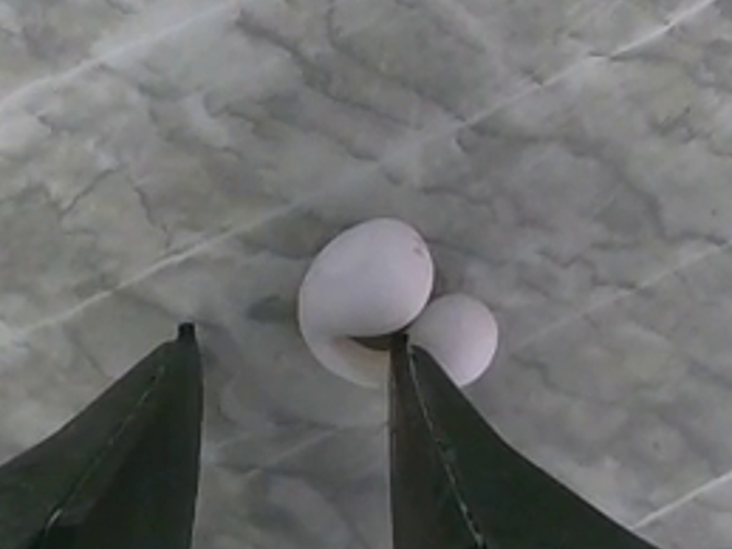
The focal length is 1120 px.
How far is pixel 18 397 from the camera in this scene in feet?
0.508

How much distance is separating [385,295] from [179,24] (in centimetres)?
4.4

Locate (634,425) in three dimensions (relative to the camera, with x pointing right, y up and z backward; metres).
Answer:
(0.041, -0.023, -0.172)

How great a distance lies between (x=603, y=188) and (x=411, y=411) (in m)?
0.050

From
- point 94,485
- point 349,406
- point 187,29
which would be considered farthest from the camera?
point 349,406

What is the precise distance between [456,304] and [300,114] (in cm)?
3.5

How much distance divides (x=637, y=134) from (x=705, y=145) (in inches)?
0.40

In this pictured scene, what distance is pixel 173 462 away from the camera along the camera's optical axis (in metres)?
0.133

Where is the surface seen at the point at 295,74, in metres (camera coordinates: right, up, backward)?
(-0.009, 0.026, -0.143)

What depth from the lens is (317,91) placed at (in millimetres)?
144

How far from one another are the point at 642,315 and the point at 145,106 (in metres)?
0.078

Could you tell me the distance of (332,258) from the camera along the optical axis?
0.150m

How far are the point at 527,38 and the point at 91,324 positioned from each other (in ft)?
0.230

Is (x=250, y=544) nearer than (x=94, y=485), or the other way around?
(x=94, y=485)

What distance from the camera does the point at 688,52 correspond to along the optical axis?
14.9 cm

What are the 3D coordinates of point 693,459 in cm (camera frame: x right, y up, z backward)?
(5.1, -2.9, -17.7)

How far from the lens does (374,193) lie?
0.151 meters

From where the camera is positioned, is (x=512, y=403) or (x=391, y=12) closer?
(x=391, y=12)

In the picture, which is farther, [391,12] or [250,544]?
[250,544]

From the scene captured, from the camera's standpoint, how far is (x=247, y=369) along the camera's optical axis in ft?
0.520

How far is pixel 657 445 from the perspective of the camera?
0.175 meters

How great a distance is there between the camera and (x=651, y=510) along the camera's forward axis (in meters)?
0.179

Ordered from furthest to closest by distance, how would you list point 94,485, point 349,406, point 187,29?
point 349,406
point 187,29
point 94,485
